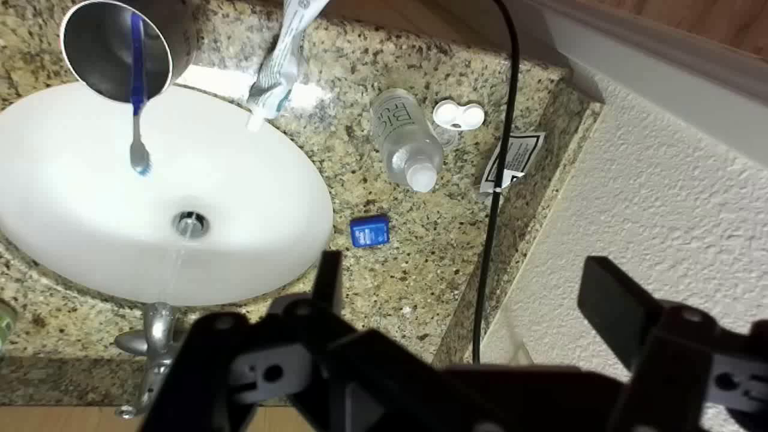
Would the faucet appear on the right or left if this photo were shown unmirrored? left
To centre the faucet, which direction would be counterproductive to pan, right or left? right
